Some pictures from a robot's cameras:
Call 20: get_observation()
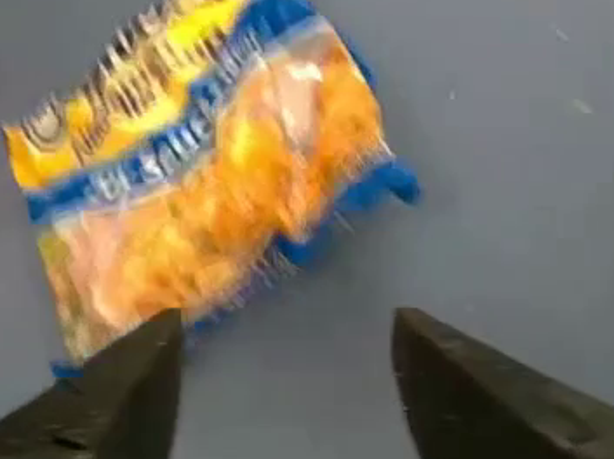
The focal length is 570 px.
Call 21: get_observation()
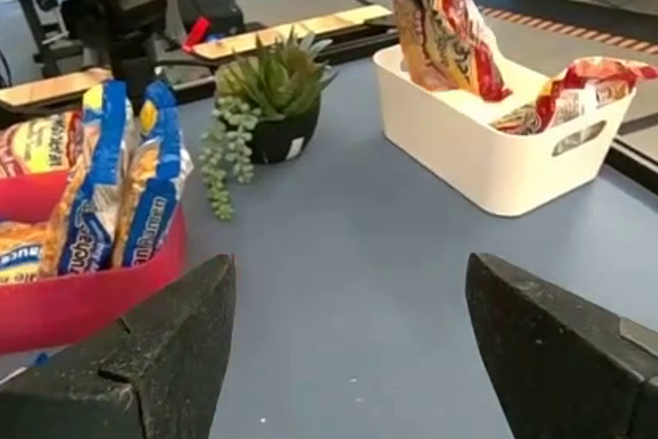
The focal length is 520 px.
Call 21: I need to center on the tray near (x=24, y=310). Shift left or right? left
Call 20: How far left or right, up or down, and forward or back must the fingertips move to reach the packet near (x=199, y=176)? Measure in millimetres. 24 mm left; 17 mm up; 59 mm forward
